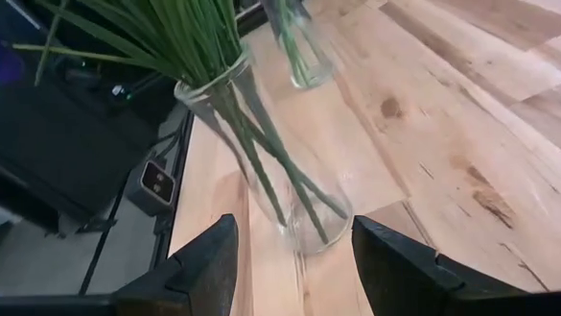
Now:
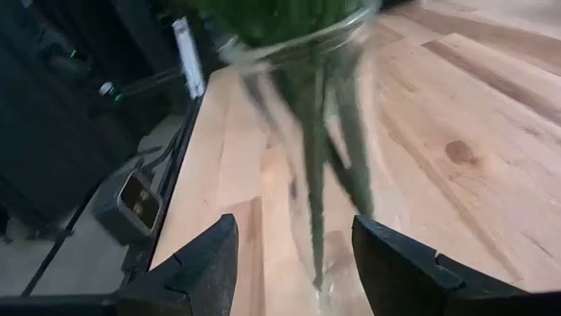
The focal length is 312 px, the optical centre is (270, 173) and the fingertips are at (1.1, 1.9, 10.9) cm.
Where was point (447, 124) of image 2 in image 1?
[385, 84]
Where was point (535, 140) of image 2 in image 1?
[446, 90]
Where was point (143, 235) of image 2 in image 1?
[164, 205]
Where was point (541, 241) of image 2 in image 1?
[431, 171]
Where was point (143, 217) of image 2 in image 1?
[162, 194]
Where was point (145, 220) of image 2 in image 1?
[164, 196]
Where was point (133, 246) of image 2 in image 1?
[159, 215]
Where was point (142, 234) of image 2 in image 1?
[164, 204]
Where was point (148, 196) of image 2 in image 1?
[163, 177]
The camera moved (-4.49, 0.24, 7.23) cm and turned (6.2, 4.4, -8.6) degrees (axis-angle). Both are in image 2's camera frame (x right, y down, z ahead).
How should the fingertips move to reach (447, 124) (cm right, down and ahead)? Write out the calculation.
Same point in image 1: (385, 84)
Lens distortion: small
Without the rotation = (385, 84) rotated by (-6.2, -4.4, 8.6) degrees = (365, 137)
Shift in x = 365 - 447 = -82 px
Pixels from centre = 365 - 270 = 95 px
Depth = (focal length * move right - pixels from centre * move ahead) / shift = (312 * (-4.49) - 95 * 7.23) / (-82) = (-1400.88 - 686.85) / (-82) = -2087.73 / (-82) = 25.5 cm
Right of the camera = (x - centre x) * depth / focal length = (447 - 270) * 25.5 / 312 = 14.5 cm
Down from the camera = (y - centre y) * depth / focal length = (124 - 173) * 25.5 / 312 = -4.0 cm
From the fingertips = (right, down, depth) - fingertips = (14.5, -4.0, 25.5) - (1.1, 1.9, 10.9) = (13.4, -5.9, 14.6) cm
Is that point where the fingertips would close? no
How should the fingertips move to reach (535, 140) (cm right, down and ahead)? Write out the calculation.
Same point in image 1: (446, 90)
Lens distortion: small
Without the rotation = (446, 90) rotated by (-6.2, -4.4, 8.6) degrees = (420, 151)
Shift in x = 420 - 535 = -115 px
Pixels from centre = 420 - 270 = 150 px
Depth = (focal length * move right - pixels from centre * move ahead) / shift = (312 * (-4.49) - 150 * 7.23) / (-115) = (-1400.88 - 1084.5) / (-115) = -2485.38 / (-115) = 21.6 cm
Right of the camera ~ 18.6 cm
Down from the camera ~ -2.3 cm
From the fingertips = (right, down, depth) - fingertips = (18.6, -2.3, 21.6) - (1.1, 1.9, 10.9) = (17.5, -4.2, 10.7) cm
Is that point where the fingertips would close? no
